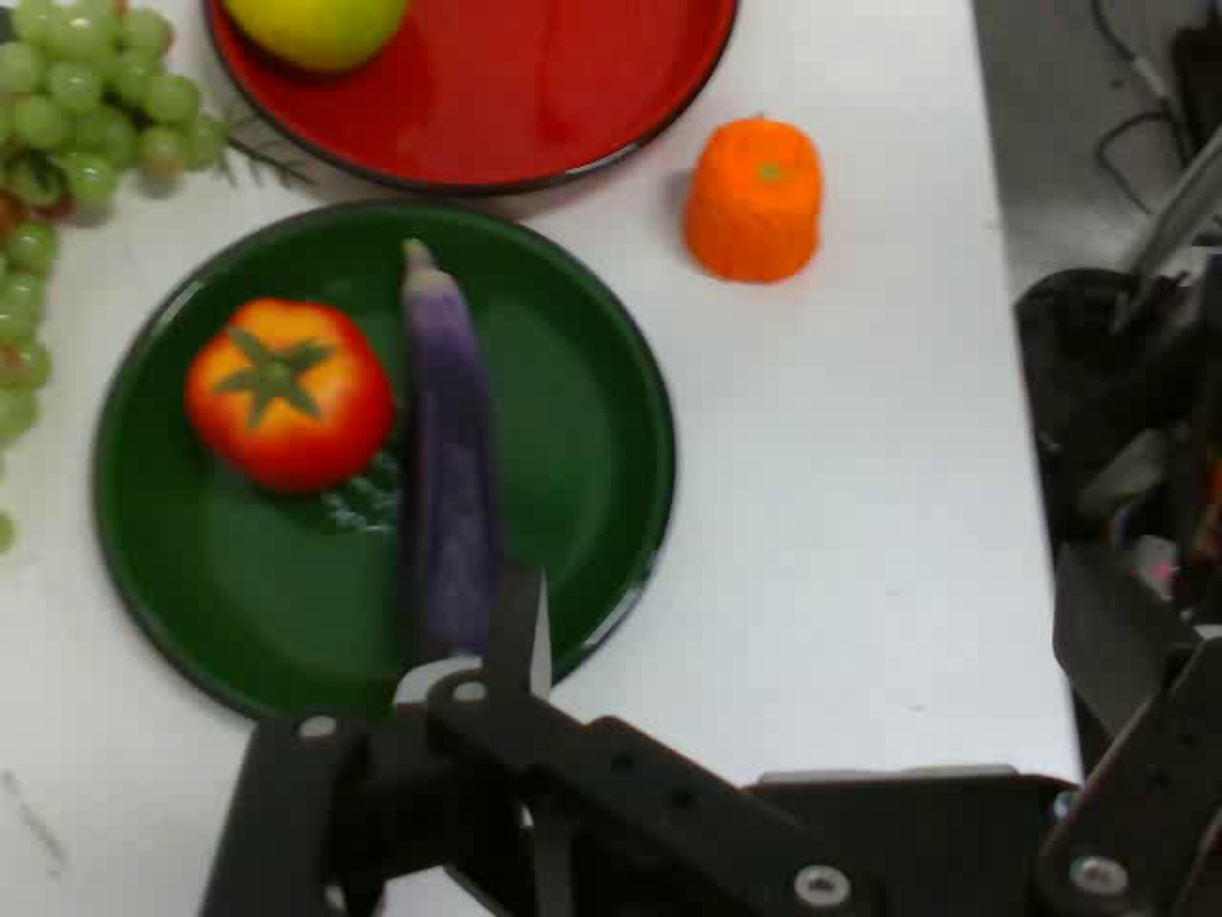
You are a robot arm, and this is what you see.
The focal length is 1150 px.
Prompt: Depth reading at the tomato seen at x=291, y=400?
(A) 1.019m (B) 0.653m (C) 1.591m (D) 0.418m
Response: (D) 0.418m

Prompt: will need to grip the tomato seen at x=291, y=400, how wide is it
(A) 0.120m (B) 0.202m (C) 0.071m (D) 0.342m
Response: (C) 0.071m

